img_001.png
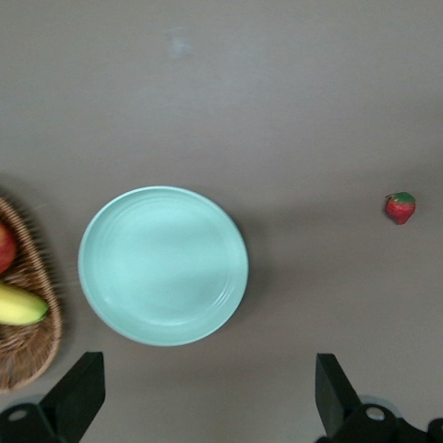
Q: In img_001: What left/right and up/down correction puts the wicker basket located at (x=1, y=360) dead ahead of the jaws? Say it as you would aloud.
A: Twenty-nine centimetres left / fourteen centimetres down
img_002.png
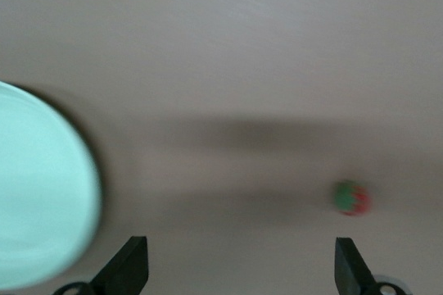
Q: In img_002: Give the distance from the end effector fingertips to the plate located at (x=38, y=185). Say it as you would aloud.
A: Twenty-five centimetres
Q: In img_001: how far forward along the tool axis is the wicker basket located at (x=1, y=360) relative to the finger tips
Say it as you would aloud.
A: Twenty-nine centimetres
